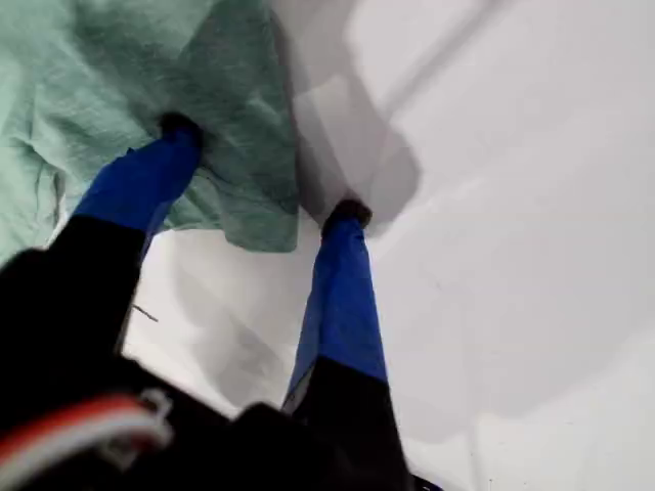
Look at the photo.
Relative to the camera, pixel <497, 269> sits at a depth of 162 mm.
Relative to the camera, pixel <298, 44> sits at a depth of 126 mm.
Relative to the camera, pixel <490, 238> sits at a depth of 154 mm.
